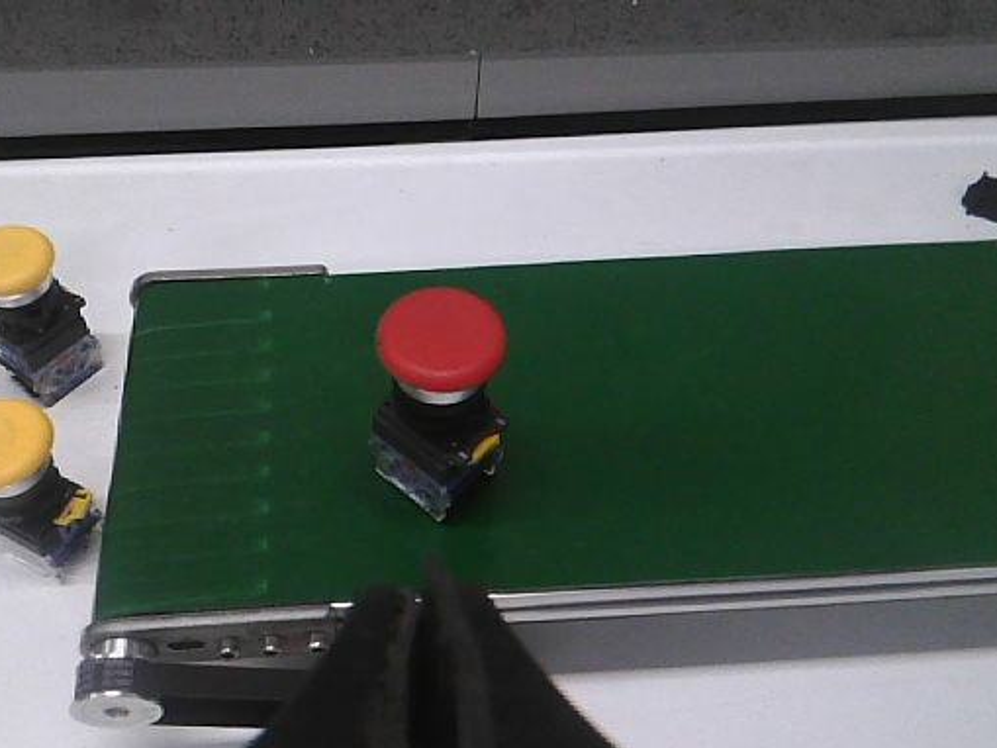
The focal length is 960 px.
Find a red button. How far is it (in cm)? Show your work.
Location: (443, 333)
Opposite edges: (377, 338), (504, 338)
Size in the image = 504 - 377 = 127 px
Real size ~ 3.7 cm
Distance = focal length * real size / size in the image = 960 * 3.7 / 127 = 28.0 cm
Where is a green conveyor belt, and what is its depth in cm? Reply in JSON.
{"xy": [770, 412], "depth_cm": 35.4}
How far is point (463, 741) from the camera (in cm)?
8.6
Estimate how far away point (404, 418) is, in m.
0.306
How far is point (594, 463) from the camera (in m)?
0.342
